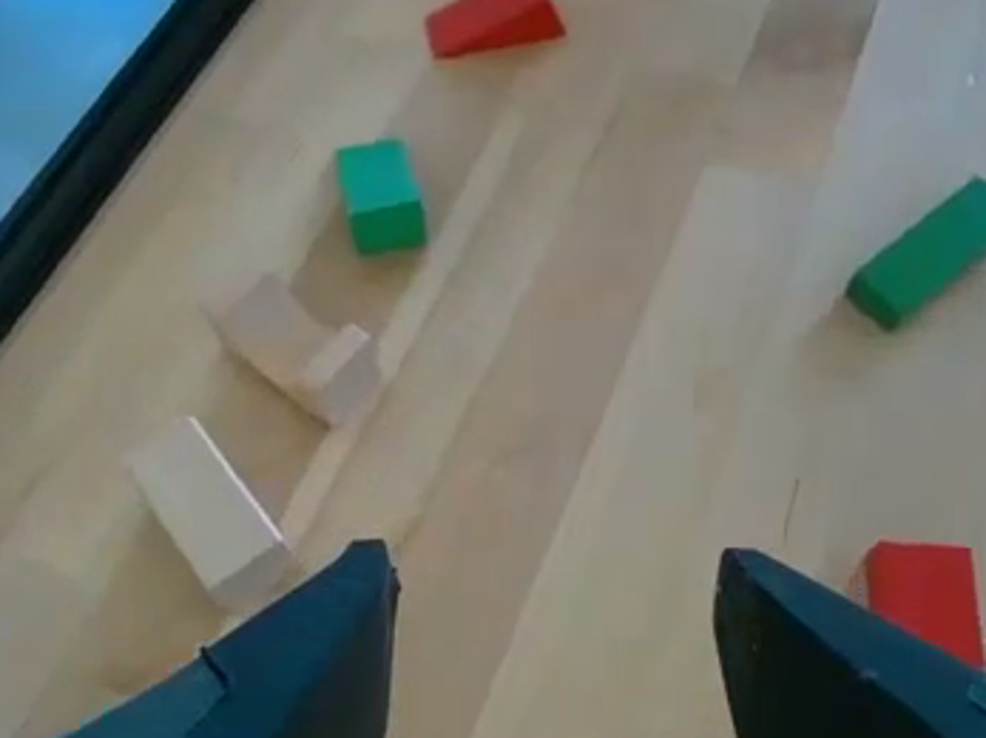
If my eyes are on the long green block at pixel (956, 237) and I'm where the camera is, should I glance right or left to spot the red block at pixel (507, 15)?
left
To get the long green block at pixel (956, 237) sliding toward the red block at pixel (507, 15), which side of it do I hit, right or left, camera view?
right
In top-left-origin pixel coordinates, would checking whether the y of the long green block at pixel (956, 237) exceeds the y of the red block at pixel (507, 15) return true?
yes
